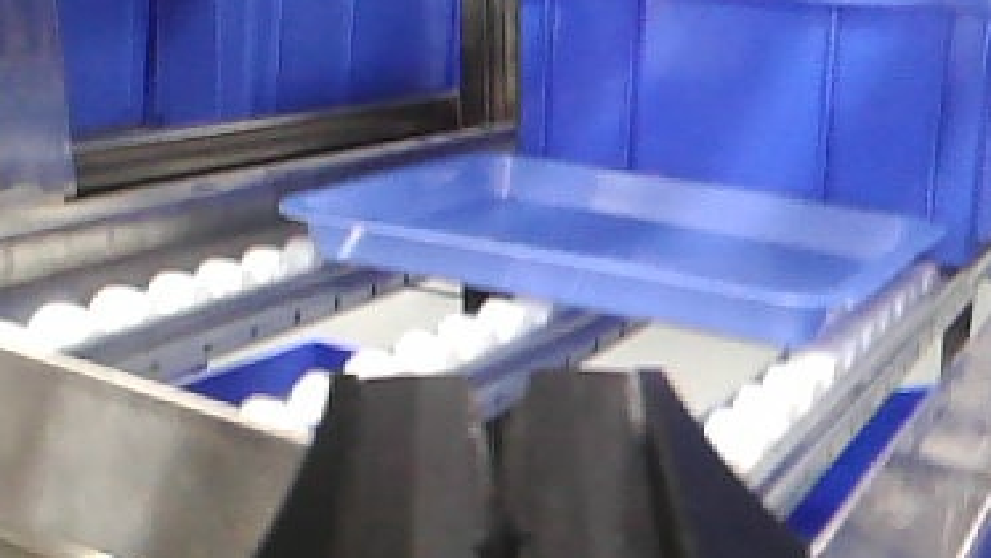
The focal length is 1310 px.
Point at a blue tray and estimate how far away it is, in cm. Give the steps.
Position in the image: (623, 232)
Endpoints: (301, 191), (888, 289)
Size in the image = sqrt((888 - 301)**2 + (289 - 191)**2) = 595 px
Actual size ~ 35.6 cm
Depth = focal length * actual size / size in the image = 1310 * 35.6 / 595 = 78.4 cm
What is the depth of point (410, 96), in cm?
121.2
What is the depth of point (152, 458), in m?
0.443
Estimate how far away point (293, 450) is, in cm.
41.1
